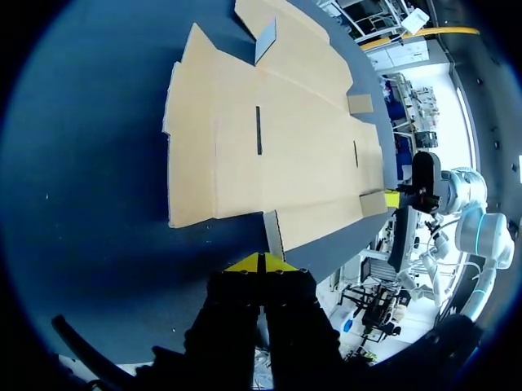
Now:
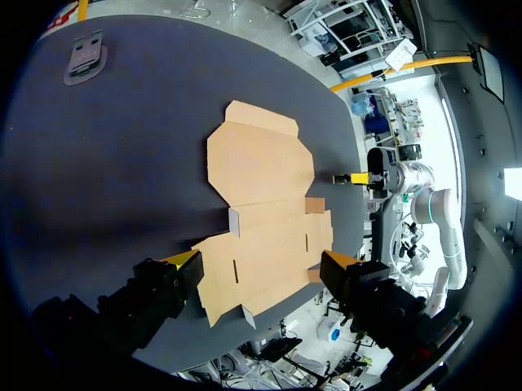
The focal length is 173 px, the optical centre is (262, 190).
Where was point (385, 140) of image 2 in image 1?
[401, 126]
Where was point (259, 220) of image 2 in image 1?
[297, 78]
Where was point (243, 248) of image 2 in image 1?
[275, 99]
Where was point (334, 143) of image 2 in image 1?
[364, 75]
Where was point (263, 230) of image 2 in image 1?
[304, 93]
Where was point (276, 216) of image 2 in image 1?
[318, 89]
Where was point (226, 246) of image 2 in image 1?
[245, 79]
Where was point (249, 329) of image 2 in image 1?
hidden
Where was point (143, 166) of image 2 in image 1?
out of view
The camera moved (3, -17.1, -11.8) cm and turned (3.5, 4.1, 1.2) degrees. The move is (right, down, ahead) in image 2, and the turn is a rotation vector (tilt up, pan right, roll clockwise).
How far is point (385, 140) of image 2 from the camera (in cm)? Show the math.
Match in image 1: (401, 126)
Lens distortion: too large to triangulate
Estimated depth ≈ 328.5 cm
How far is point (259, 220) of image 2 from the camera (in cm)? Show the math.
Match in image 1: (297, 78)
Lens distortion: too large to triangulate
Estimated depth ≈ 29.4 cm
